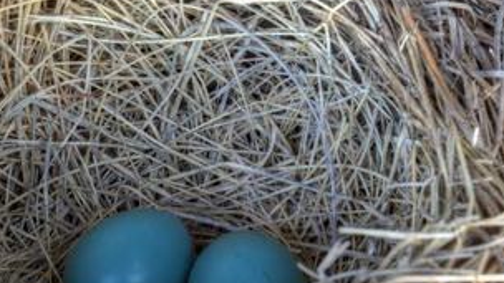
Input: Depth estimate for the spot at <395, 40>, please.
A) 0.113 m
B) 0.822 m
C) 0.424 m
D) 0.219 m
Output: C
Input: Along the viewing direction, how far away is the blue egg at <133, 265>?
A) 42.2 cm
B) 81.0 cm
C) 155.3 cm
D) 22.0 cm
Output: A
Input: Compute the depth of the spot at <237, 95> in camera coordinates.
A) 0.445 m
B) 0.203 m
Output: A
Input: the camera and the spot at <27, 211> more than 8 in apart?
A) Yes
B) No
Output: A
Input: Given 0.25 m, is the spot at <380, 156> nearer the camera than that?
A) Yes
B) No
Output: B
